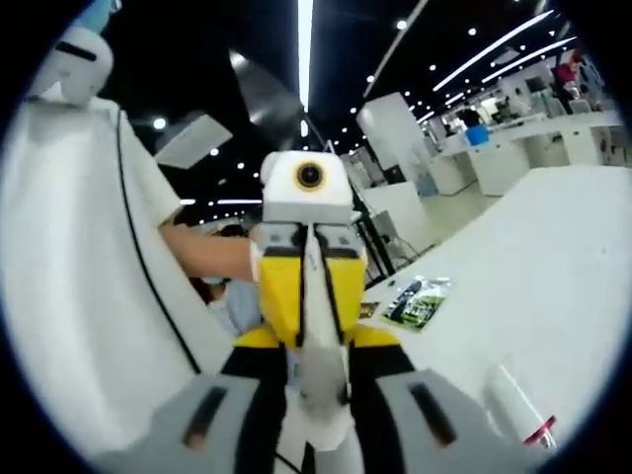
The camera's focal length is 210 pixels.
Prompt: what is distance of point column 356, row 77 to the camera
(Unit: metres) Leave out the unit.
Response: 2.93

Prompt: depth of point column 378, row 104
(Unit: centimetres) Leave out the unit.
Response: 379

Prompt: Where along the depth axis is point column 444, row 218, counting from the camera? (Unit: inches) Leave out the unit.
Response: 93

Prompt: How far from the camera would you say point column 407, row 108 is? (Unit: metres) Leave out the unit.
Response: 3.75

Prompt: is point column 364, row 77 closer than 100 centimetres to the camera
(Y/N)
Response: N.

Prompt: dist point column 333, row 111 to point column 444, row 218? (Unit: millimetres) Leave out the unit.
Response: 3334

